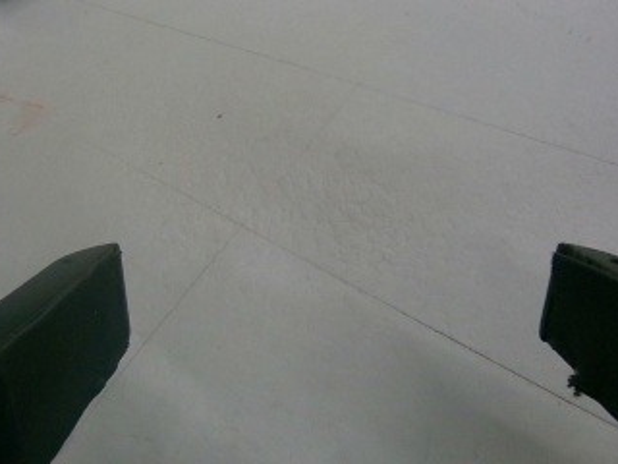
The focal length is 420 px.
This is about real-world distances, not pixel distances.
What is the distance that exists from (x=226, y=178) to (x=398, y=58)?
107mm

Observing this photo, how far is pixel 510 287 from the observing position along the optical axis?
0.144 m

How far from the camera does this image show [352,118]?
0.639ft

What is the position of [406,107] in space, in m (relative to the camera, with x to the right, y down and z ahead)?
(0.045, -0.057, 0.194)

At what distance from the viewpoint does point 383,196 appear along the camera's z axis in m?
0.170

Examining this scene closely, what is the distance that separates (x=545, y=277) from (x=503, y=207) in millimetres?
30

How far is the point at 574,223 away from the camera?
0.154 m

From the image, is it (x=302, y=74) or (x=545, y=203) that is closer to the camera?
(x=545, y=203)

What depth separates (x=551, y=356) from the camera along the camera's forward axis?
0.131 meters

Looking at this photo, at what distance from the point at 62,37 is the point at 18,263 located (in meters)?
0.171

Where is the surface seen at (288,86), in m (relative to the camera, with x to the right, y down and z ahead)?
(-0.010, -0.074, 0.212)

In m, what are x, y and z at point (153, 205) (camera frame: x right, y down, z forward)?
(-0.068, -0.011, 0.182)

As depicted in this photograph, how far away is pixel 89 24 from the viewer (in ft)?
0.887

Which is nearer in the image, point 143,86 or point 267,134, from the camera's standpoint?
point 267,134

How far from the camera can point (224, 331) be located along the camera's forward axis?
14.8cm

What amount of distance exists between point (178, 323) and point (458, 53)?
0.182 m

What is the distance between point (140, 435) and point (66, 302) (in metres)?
0.088

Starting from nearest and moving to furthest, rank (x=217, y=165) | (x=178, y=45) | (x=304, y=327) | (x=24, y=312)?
(x=24, y=312) < (x=304, y=327) < (x=217, y=165) < (x=178, y=45)

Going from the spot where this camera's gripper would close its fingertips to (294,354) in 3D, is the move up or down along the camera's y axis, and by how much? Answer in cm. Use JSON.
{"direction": "down", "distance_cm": 3.5}

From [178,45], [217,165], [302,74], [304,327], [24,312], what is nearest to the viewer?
[24,312]

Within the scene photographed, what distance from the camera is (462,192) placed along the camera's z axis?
0.167 meters

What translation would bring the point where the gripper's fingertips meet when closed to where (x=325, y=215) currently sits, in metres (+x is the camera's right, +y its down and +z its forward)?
(0.001, -0.013, 0.056)

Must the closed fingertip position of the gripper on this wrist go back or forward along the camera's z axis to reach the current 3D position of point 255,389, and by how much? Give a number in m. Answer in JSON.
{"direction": "forward", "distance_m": 0.024}

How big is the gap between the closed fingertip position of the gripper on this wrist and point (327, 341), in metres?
0.042

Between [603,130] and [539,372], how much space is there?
10.8cm

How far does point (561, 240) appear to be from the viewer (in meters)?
0.151

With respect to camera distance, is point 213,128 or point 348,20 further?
point 348,20
